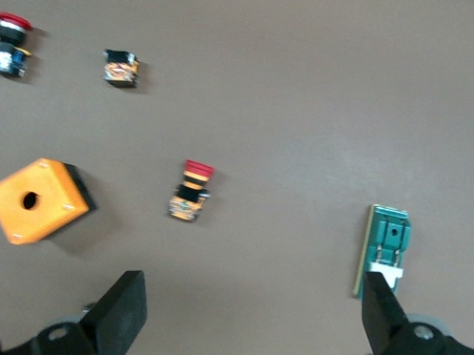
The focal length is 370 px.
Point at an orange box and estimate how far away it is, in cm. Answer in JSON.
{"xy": [41, 197], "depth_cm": 42.4}
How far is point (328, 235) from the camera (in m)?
0.49
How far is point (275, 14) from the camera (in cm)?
52.8
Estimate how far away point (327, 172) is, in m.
0.50
